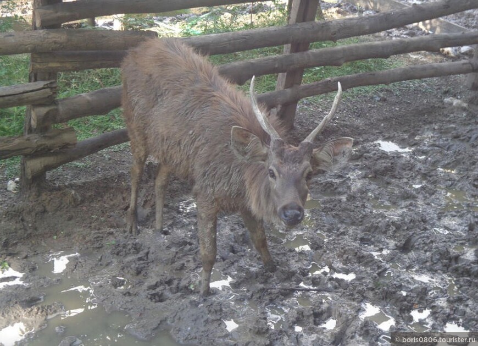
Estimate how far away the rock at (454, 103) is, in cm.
885.2
